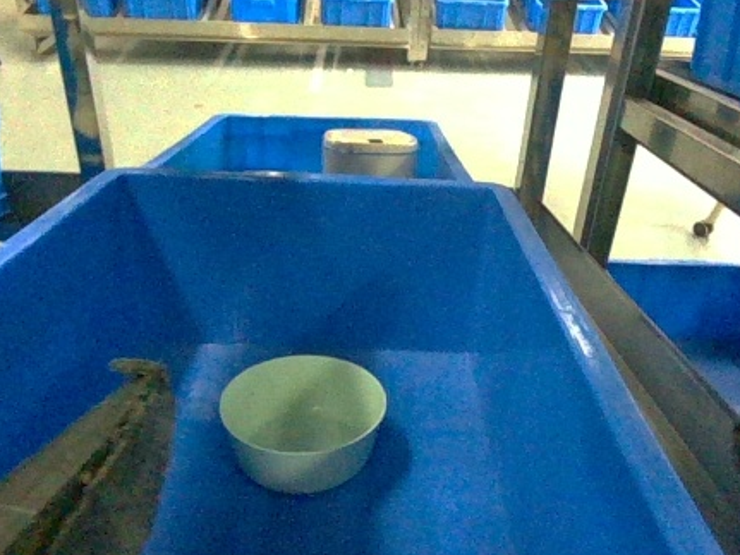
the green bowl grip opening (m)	0.112
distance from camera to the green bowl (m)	0.544
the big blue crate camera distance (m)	0.382
